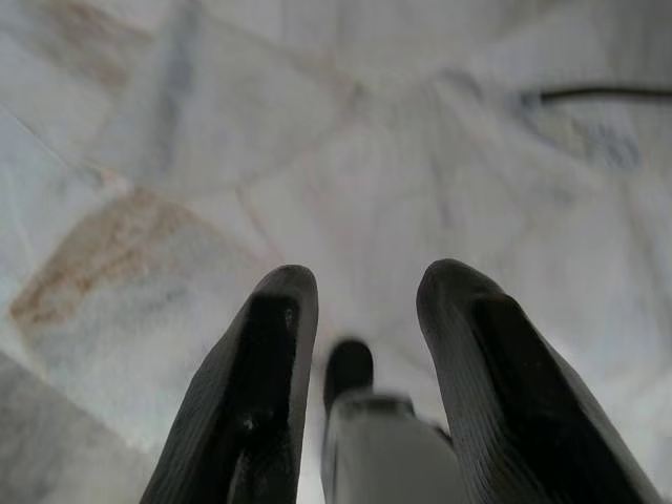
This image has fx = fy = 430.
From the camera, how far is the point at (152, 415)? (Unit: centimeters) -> Roughly 64.2 cm from the viewpoint.
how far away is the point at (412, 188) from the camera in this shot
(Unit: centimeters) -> Depth: 72.6 cm.
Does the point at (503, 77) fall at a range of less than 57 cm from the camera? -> nope
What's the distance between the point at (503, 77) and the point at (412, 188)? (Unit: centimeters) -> Close to 32.5 cm.
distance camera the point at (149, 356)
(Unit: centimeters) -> I'd estimate 65.4 cm.
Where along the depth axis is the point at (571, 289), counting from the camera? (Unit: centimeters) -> About 73.1 cm from the camera.
